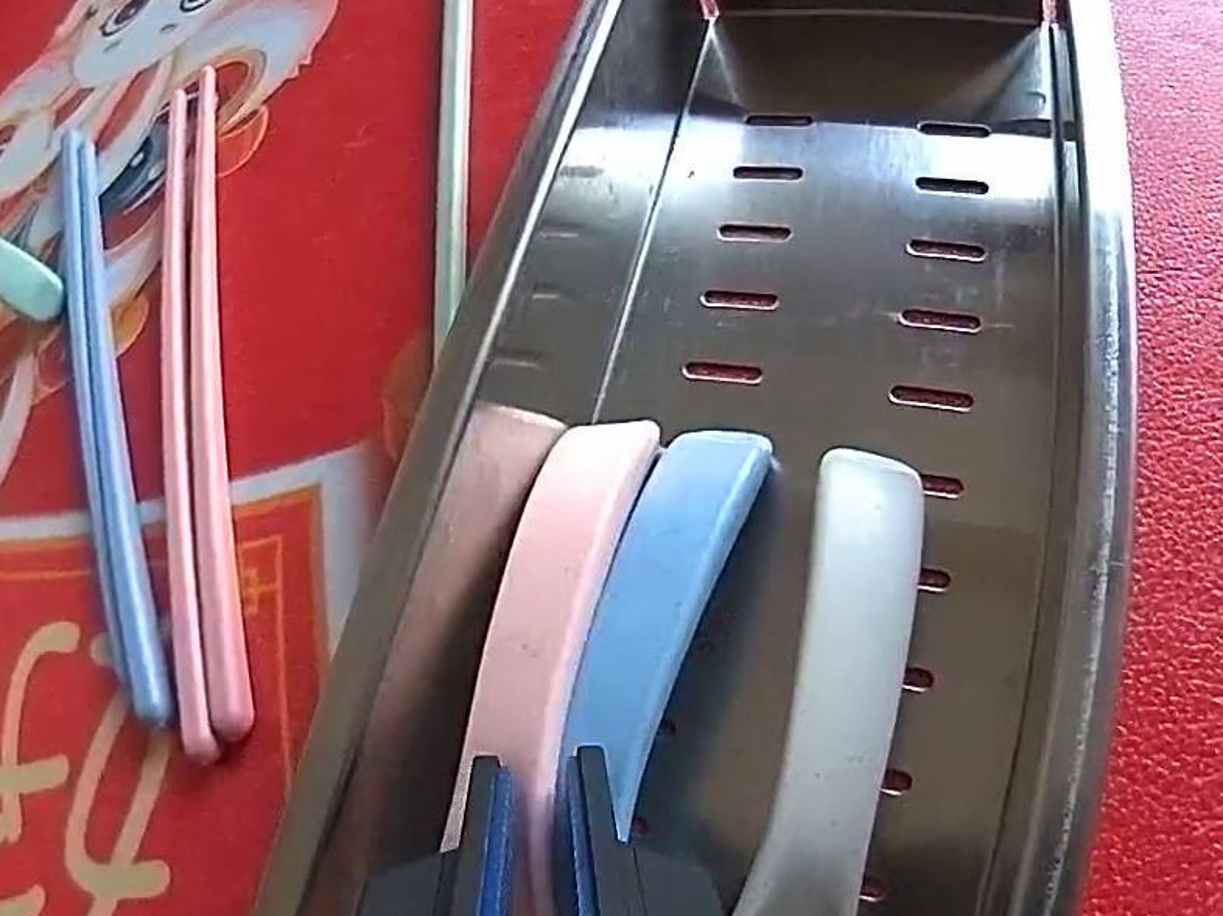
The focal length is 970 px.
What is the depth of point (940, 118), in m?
0.167
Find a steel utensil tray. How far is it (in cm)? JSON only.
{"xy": [1096, 335], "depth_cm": 10.2}
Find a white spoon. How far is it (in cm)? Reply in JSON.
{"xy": [836, 663], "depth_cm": 12.1}
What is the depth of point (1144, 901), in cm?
11.0
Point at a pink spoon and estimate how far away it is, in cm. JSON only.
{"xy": [550, 601], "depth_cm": 13.4}
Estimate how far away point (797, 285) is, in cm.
16.5
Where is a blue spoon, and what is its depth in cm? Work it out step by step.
Pixel: (680, 569)
Opposite edges: (601, 597), (692, 633)
Span in pixels = √((692 - 601)² + (633 - 597)²) = 98 px
Physical span ≈ 1.4 cm
Distance from the camera = focal length × physical span / span in pixels = 970 × 1.4 / 98 = 13.9 cm
